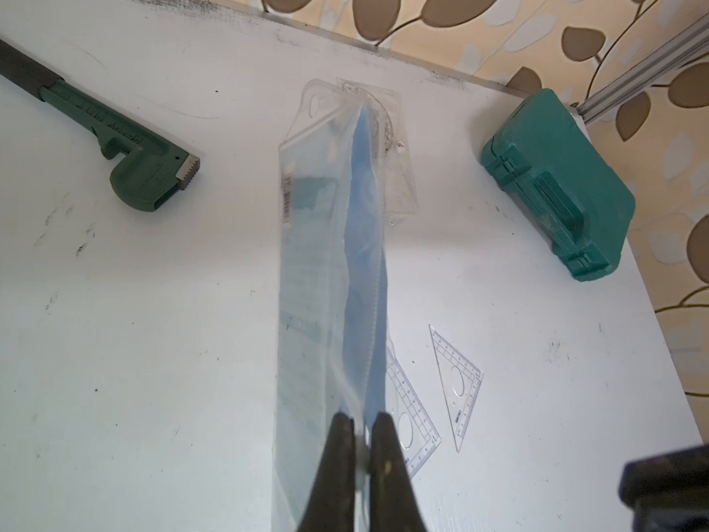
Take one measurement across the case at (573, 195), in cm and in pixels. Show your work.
Physical size ≈ 24.4 cm
Edge pixels: (509, 117), (621, 254)
Apparent size = √((621 − 509)² + (254 − 117)²) = 177 px
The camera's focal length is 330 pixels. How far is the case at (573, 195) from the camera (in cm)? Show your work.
Depth = focal length × physical size ÷ apparent size = 330 × 24.4 ÷ 177 = 45.5 cm
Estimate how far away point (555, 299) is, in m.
0.464
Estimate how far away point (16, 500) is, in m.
0.196
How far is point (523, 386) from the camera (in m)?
0.392
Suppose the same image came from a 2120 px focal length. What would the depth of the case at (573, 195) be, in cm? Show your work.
Depth = focal length × physical size ÷ apparent size = 2120 × 24.4 ÷ 177 = 292.2 cm
